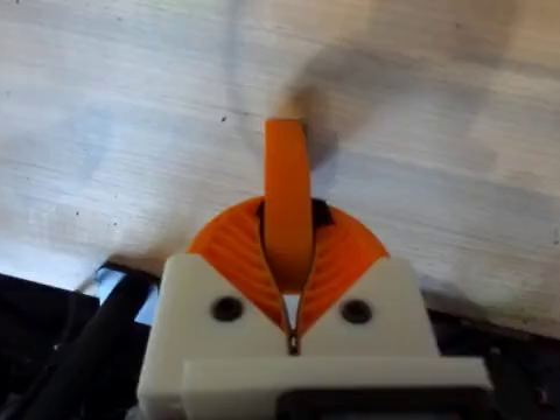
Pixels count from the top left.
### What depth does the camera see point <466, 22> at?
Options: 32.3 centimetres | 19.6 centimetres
19.6 centimetres

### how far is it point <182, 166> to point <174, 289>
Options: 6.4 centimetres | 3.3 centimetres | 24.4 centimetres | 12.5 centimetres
12.5 centimetres

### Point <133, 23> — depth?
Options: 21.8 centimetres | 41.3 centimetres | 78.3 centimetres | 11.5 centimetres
21.8 centimetres

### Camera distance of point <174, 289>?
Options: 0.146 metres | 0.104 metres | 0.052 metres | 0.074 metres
0.146 metres

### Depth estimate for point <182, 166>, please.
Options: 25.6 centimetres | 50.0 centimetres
25.6 centimetres

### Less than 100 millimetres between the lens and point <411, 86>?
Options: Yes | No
No

